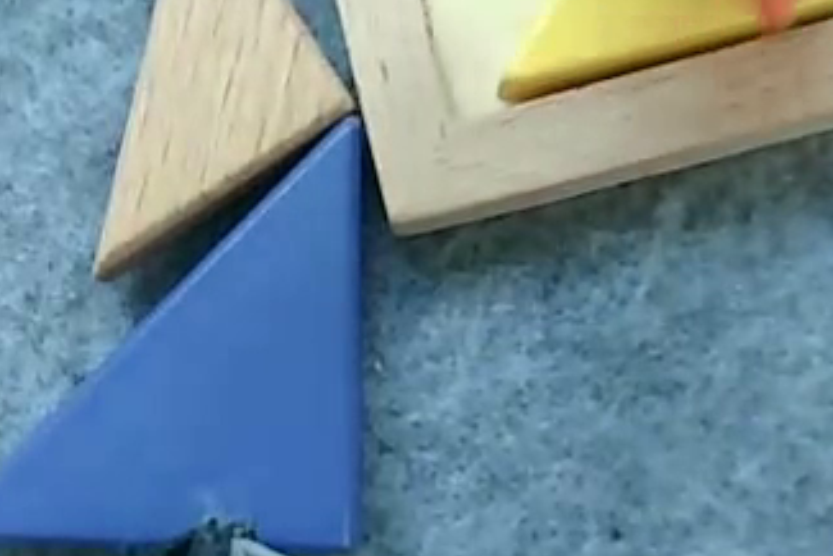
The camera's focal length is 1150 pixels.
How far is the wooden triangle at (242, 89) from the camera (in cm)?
12.4
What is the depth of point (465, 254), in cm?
12.8
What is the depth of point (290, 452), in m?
0.12
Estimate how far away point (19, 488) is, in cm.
12.4
